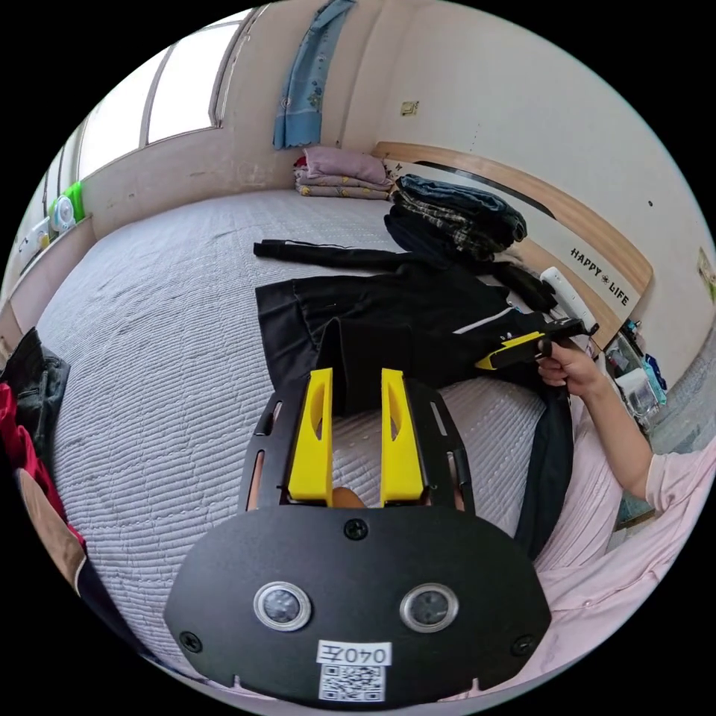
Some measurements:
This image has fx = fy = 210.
**Question:** Now determine: the spot at pixel [309, 203] or the spot at pixel [193, 353], which is farther from the camera? Answer in a sentence.
**Answer:** That would be the spot at pixel [309, 203].

**Question:** Taking 4 inches as the threshold, is the spot at pixel [341, 477] beyond it from the camera?
**Answer:** Yes

**Question:** For this image, determine the depth of the spot at pixel [495, 453]. Report lengths in inches. Tell me briefly.
**Answer:** Depth: 10.4 inches.

